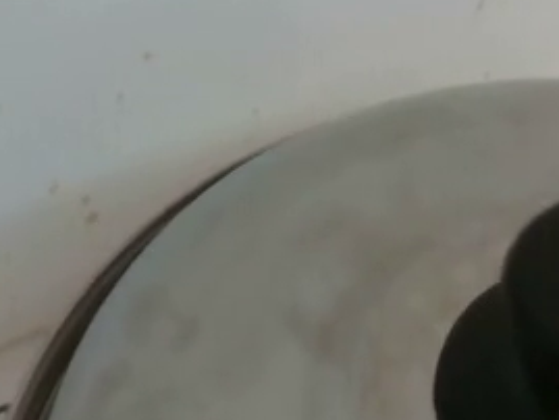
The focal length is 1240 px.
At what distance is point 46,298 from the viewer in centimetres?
42.8

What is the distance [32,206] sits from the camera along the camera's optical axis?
400 millimetres

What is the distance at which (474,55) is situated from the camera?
0.44 m

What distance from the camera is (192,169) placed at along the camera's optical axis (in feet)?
1.39

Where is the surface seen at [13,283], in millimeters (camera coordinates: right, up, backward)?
(-90, -25, -417)

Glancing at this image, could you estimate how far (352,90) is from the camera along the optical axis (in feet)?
1.41

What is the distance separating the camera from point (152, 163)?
412 millimetres

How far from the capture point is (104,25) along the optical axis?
36.2cm

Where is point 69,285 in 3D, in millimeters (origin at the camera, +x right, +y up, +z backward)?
(-73, -27, -429)

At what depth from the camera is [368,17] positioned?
40.9 centimetres

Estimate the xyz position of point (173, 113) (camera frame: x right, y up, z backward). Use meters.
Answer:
(-0.034, 0.031, -0.400)

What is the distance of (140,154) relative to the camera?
0.41 m
